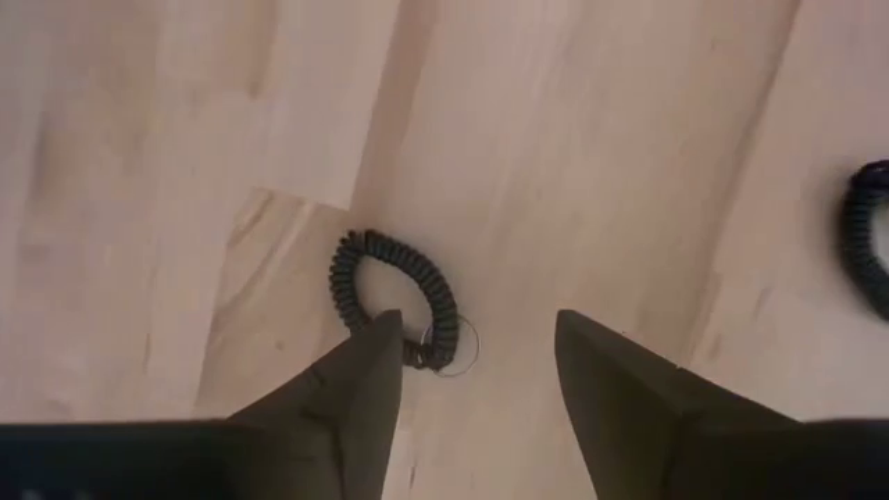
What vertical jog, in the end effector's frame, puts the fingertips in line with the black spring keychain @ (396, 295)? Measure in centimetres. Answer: Down by 2.1 cm.
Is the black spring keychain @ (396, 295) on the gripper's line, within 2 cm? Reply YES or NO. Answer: NO.
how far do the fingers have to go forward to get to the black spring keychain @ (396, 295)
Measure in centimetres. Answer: 6.2 cm.
